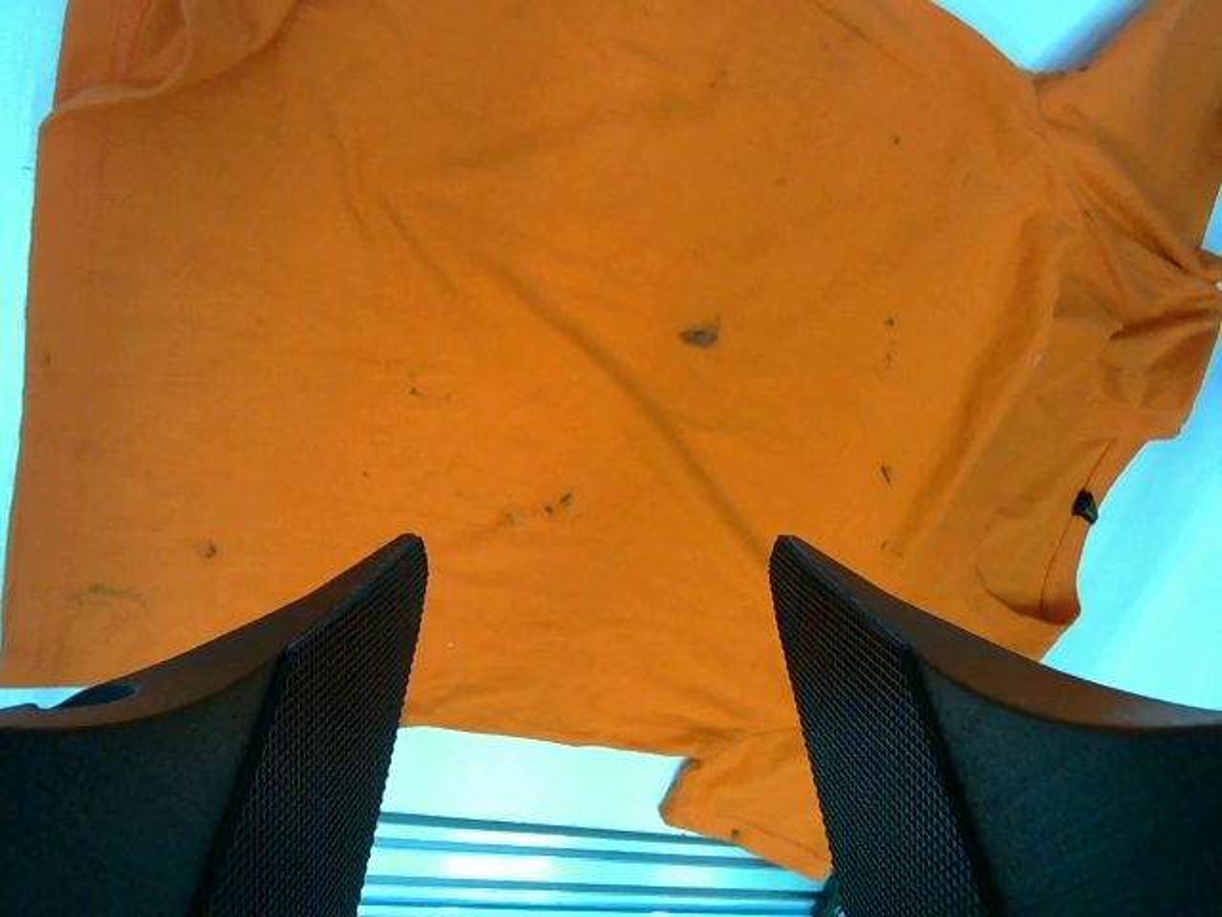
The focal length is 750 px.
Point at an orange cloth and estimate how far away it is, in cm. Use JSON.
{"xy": [600, 297], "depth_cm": 35.2}
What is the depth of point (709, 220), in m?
0.35
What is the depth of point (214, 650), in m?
0.09
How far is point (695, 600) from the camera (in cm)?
43.4
